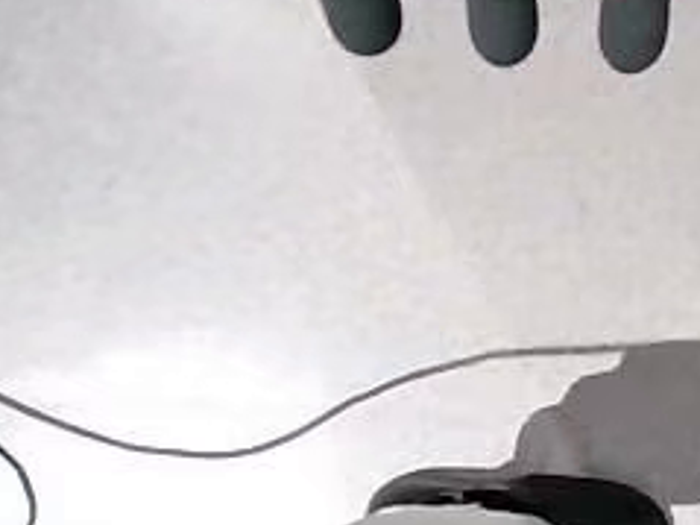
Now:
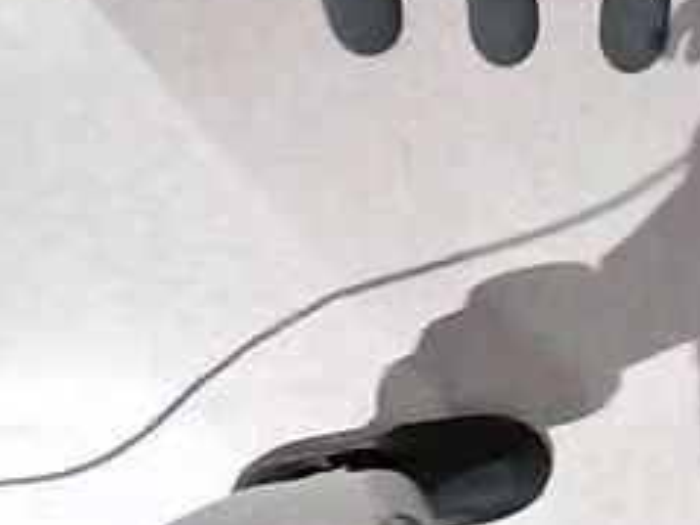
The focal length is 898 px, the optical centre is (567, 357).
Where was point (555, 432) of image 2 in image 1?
[677, 512]
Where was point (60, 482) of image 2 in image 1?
[221, 461]
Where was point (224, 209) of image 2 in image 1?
[414, 238]
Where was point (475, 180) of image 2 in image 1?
[649, 250]
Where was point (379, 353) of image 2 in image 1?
[526, 399]
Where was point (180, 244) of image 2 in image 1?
[370, 264]
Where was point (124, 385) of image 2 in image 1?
[295, 383]
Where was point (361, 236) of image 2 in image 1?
[532, 284]
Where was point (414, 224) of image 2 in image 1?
[583, 282]
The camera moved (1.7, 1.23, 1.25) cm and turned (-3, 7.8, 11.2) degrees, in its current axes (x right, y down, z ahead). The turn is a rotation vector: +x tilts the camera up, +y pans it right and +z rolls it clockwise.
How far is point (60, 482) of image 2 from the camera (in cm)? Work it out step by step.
Match in image 1: (221, 461)
Lens distortion: too large to triangulate
Depth by eye ~ 57.0 cm
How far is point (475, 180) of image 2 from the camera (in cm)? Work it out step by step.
Match in image 1: (649, 250)
Lens distortion: small
Corrected for the turn = (649, 250) rotated by (3, -7.8, -11.2) degrees = (500, 200)
Shift in x = 500 - 475 = 25 px
Pixels from centre = 500 - 567 = -67 px
Depth = (focal length * move right - pixels from centre * move ahead) / shift = (898 * 1.7 - (-67) * 1.25) / 25 = (1526.6 - (-83.75)) / 25 = 1610.35 / 25 = 64.4 cm
